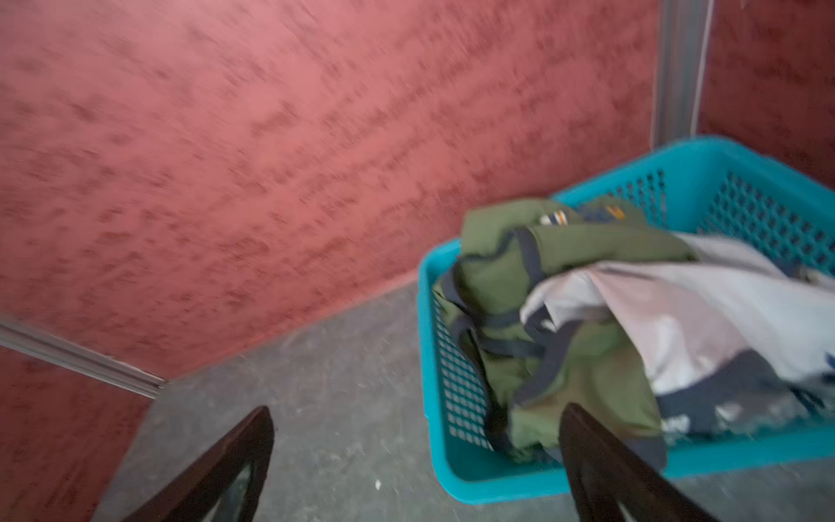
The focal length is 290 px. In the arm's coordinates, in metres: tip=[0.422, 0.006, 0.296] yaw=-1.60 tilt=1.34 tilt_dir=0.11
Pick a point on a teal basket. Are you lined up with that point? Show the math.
Teal basket: at (706, 187)
Spot straight below the gripper: below the image
Gap right in the image ≈ 0.256 m
Gap up in the image ≈ 0.248 m
Image right, in the arm's axes = (cos(yaw), sin(yaw)) = (cos(-1.60), sin(-1.60)) = (-0.029, -1.000)
Image up, in the arm's axes = (-sin(yaw), cos(yaw)) = (1.000, -0.029)
Move = gap right × image right + gap up × image up = 0.256 × (-0.029, -1.000) + 0.248 × (1.000, -0.029) = (0.241, -0.263) m
Goal = tip + move = (0.422, 0.006) + (0.241, -0.263) = (0.663, -0.257) m
Length of the move = √(0.241² + (-0.263)²) = 0.357 m
Lined up (within 0.02 m)? 0.357 ≥ 0.02, so no
